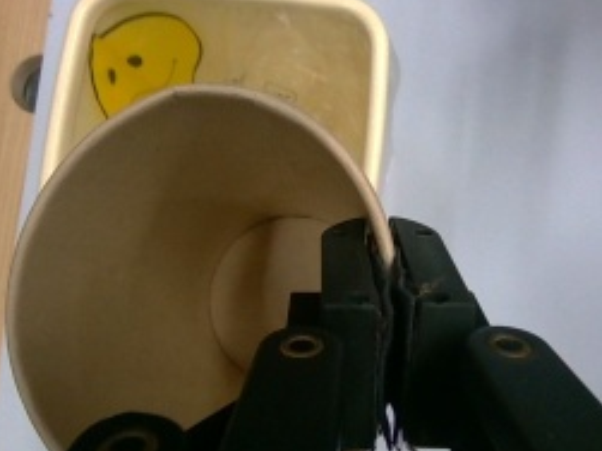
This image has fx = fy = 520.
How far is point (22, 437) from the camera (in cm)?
38.9
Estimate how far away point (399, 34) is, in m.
0.395
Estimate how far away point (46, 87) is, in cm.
41.1
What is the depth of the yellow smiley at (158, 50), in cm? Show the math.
Physical size ≈ 6.1 cm
Edges: (92, 78), (196, 35)
Apparent size = √((196 - 92)² + (78 - 35)²) = 113 px
Depth = focal length × physical size / apparent size = 520 × 6.1 / 113 = 28.1 cm
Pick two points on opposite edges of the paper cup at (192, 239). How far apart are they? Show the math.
Physical size ≈ 7.7 cm
Edges: (21, 392), (318, 128)
Apparent size = √((318 - 21)² + (392 - 128)²) = 397 px
